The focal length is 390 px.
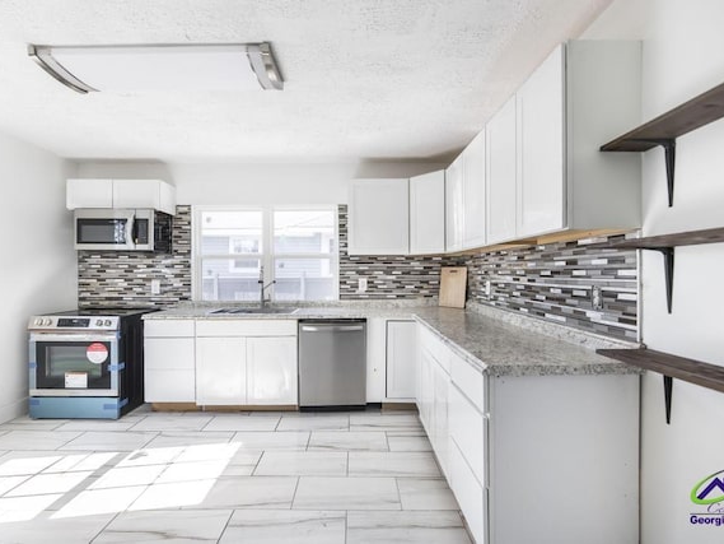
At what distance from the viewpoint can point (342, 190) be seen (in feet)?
13.1

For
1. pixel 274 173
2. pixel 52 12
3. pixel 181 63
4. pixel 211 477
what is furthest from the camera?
pixel 274 173

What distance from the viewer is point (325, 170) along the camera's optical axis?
13.1ft

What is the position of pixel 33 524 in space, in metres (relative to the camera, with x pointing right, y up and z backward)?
(-1.63, -1.25, -1.93)

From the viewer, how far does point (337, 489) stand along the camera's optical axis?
2.20 meters

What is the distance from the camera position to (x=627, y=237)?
158cm

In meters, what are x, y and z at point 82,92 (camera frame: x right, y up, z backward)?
(-1.68, 1.08, -2.34)

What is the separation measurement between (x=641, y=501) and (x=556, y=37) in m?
2.02

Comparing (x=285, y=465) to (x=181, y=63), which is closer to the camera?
(x=181, y=63)

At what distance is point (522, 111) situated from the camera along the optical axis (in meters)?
1.77

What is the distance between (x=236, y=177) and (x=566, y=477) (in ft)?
12.0

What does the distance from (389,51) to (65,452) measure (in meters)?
3.27

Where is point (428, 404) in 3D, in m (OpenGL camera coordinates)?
(0.45, -0.90, -2.66)

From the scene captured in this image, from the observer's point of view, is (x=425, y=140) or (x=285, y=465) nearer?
(x=285, y=465)

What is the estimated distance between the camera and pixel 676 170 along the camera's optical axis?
135cm

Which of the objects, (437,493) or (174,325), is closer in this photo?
(437,493)

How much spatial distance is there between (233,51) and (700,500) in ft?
8.34

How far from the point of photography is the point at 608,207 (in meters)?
1.49

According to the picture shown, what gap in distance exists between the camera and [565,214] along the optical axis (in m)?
1.48

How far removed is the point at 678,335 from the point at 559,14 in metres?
1.40

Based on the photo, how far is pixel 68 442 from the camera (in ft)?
9.28

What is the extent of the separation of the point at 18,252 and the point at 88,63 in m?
2.16

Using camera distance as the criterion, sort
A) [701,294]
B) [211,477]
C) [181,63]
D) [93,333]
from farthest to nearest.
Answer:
[93,333], [211,477], [181,63], [701,294]
